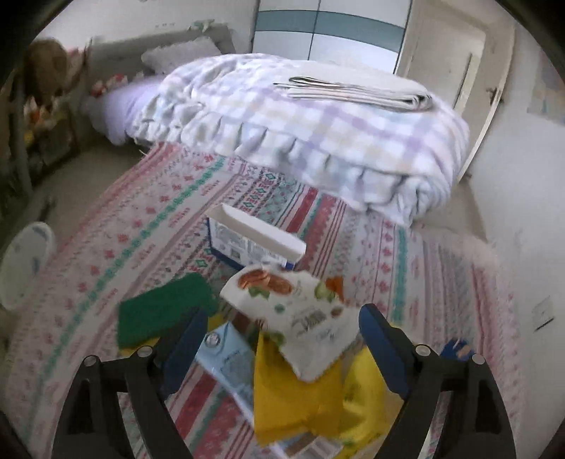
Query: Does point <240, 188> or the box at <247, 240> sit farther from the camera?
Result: Point <240, 188>
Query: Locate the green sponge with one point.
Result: <159, 314>
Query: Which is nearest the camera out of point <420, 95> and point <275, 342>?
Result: Point <275, 342>
